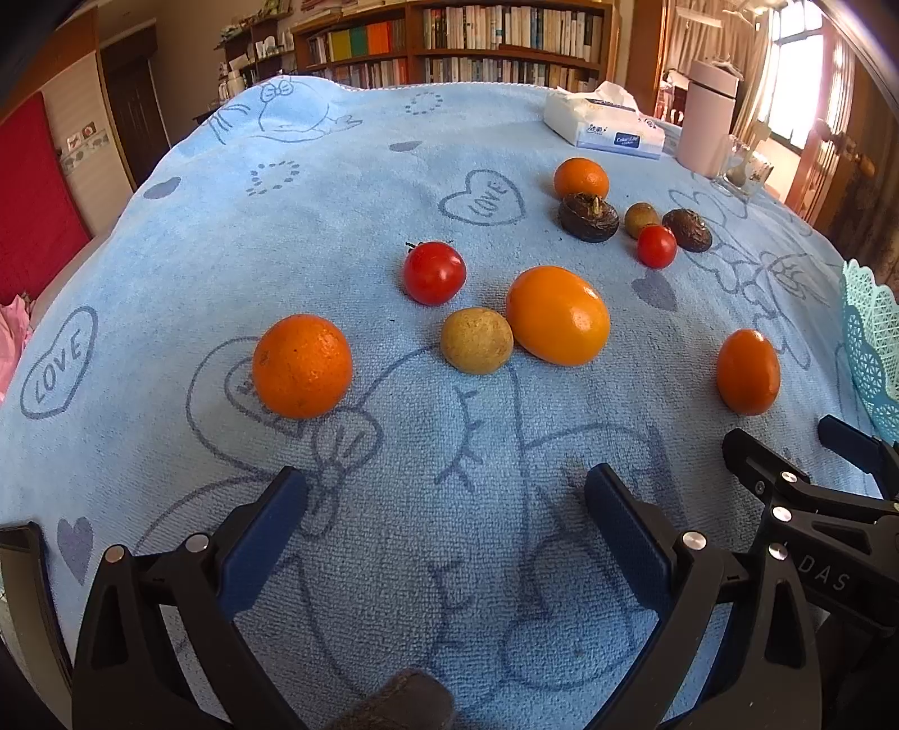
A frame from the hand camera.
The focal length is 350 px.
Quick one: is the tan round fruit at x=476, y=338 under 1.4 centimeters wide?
no
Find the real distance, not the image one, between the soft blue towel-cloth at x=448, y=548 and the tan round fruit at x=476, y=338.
7.1 centimeters
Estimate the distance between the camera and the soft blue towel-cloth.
9.7 centimeters
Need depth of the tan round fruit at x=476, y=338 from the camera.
12.1 centimeters
